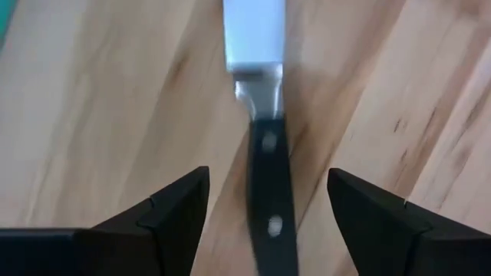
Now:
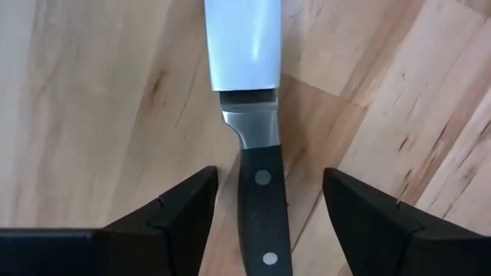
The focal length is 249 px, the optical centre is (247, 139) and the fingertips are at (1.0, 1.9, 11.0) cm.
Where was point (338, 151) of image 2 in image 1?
[337, 131]
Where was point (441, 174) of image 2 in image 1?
[435, 157]
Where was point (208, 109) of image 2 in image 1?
[221, 94]
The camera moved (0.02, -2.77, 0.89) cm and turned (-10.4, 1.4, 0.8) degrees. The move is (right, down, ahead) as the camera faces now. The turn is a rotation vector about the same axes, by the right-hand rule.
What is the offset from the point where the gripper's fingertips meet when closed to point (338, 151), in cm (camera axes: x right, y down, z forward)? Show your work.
Same point in image 1: (337, 131)
Lens distortion: small
Corrected for the turn = (337, 131) rotated by (10.4, -1.4, -0.8) degrees = (332, 84)
Disparity in y = 84 - 151 = -67 px
Pixels from centre = 84 - 139 = -55 px
Depth = (focal length × move down - pixels from centre × move ahead) / disparity = (249 × (-2.77) - (-55) × 0.89) / (-67) = (-689.73 - (-48.95)) / (-67) = -640.78 / (-67) = 9.6 cm
Right of the camera = (x - centre x) × depth / focal length = (338 - 247) × 9.6 / 249 = 3.5 cm
Down from the camera = (y - centre y) × depth / focal length = (151 - 139) × 9.6 / 249 = 0.5 cm
From the fingertips = (right, down, depth) - fingertips = (3.5, 0.5, 9.6) - (1.0, 1.9, 11.0) = (2.5, -1.4, -1.4) cm
Would closing now pinch that exact spot? no
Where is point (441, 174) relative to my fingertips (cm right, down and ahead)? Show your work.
Same point in image 1: (435, 157)
Lens distortion: small
Corrected for the turn = (435, 157) rotated by (10.4, -1.4, -0.8) degrees = (426, 109)
Disparity in y = 109 - 174 = -65 px
Pixels from centre = 109 - 139 = -30 px
Depth = (focal length × move down - pixels from centre × move ahead) / disparity = (249 × (-2.77) - (-30) × 0.89) / (-65) = (-689.73 - (-26.7)) / (-65) = -663.03 / (-65) = 10.2 cm
Right of the camera ≈ 8.1 cm
Down from the camera ≈ 1.4 cm
From the fingertips = (right, down, depth) - fingertips = (8.1, 1.4, 10.2) - (1.0, 1.9, 11.0) = (7.1, -0.5, -0.8) cm
Would closing now pinch that exact spot? no
